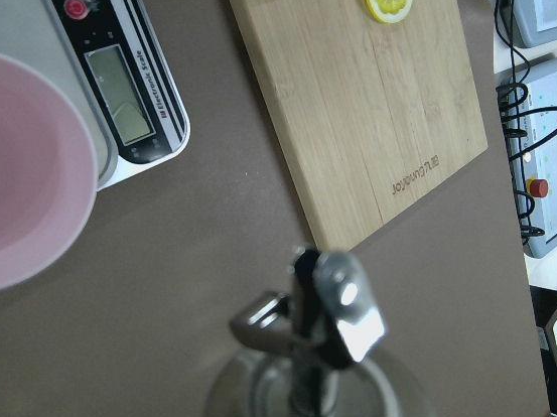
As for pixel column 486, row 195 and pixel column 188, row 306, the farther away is pixel column 486, row 195.
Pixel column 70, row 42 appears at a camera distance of 23 centimetres.
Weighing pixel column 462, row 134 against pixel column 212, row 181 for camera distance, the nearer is pixel column 212, row 181.
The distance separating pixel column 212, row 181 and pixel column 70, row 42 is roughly 13 centimetres.
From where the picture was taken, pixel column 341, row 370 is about 16 centimetres away.
